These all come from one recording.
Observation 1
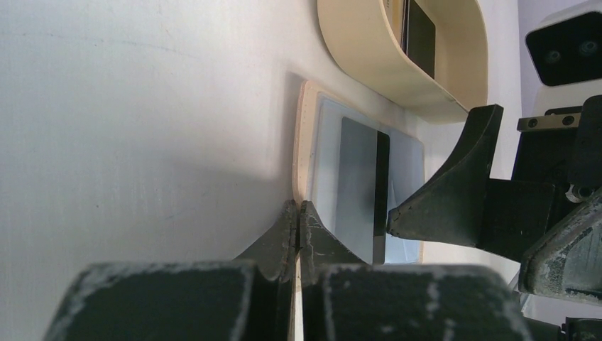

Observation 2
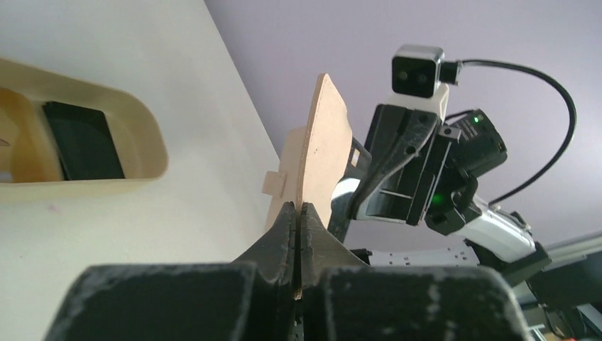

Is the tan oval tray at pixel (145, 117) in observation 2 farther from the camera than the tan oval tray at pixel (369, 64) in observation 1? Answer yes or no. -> Yes.
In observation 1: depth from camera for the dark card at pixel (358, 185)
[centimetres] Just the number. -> 18.4
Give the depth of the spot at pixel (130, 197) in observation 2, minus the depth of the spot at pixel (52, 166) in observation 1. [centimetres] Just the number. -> 23.8
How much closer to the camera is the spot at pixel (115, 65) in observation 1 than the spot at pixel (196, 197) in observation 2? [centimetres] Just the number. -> 33.1
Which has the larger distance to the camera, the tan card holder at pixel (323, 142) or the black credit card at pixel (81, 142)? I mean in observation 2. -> black credit card
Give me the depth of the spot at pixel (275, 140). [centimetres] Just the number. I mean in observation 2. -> 83.1
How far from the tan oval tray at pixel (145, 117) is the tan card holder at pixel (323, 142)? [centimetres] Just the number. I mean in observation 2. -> 26.4
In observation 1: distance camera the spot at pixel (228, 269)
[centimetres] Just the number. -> 3.4
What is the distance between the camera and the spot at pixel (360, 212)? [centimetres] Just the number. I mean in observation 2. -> 22.3
